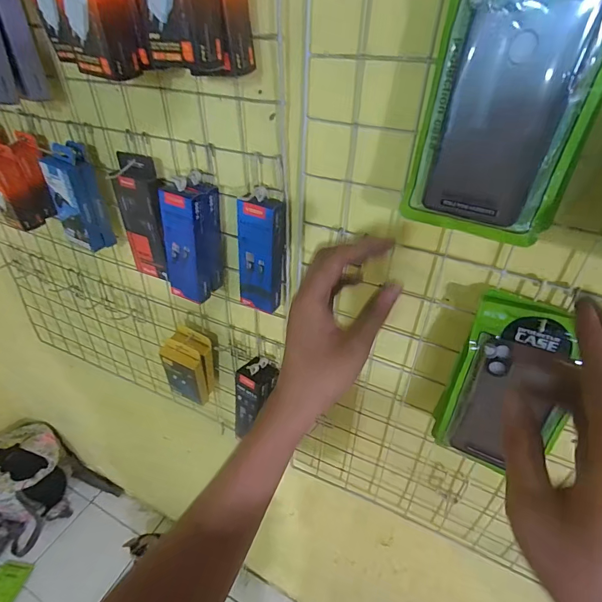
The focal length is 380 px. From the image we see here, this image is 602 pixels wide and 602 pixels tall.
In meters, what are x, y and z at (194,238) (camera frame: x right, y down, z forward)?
(-0.132, -0.078, 0.468)

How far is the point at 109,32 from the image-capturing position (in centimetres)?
35.3

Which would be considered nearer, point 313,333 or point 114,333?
point 313,333

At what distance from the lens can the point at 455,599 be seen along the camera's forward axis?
78.6cm

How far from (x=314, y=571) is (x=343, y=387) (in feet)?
3.506

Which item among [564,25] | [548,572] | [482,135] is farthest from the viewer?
[482,135]

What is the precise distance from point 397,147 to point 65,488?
5.576 ft

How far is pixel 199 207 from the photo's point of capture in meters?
0.452

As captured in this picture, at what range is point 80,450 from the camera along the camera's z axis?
166.3 centimetres

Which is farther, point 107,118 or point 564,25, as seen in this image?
point 107,118

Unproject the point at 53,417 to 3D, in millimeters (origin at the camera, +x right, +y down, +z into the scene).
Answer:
(-1061, 501, 1612)

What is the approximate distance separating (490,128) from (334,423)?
1.529 ft

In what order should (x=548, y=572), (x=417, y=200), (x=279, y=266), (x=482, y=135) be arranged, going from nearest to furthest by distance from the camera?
(x=548, y=572) → (x=482, y=135) → (x=417, y=200) → (x=279, y=266)

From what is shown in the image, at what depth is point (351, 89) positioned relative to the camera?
35.7 cm

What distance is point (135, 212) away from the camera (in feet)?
1.765

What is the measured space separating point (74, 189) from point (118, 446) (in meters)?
1.554

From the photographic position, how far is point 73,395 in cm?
164.8

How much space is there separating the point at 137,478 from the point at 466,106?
2012mm

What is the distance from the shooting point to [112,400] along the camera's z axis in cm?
172.4

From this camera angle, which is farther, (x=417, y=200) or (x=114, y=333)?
(x=114, y=333)

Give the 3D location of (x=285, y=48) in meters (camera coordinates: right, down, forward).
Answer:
(-0.015, -0.243, 0.362)

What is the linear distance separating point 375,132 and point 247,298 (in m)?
0.264

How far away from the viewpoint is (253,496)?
29.5 centimetres
